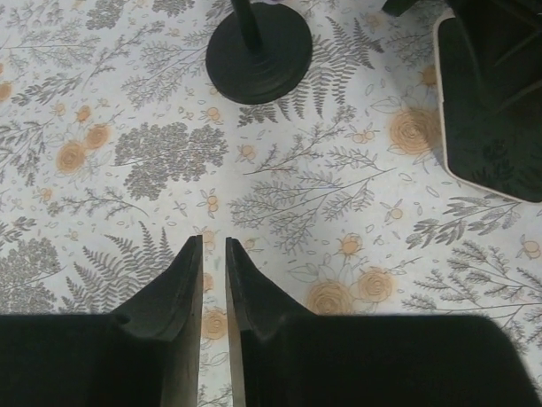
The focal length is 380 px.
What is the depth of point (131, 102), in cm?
43.8
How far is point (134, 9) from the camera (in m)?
0.469
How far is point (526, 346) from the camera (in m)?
0.281
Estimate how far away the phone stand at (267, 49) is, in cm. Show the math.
Physical span ≈ 11.0 cm
Endpoints: (212, 34), (310, 61)
Span in the image = √((310 - 212)² + (61 - 34)²) = 102 px
Distance from the camera = focal length × physical span / span in the image = 380 × 11.0 / 102 = 41.0 cm
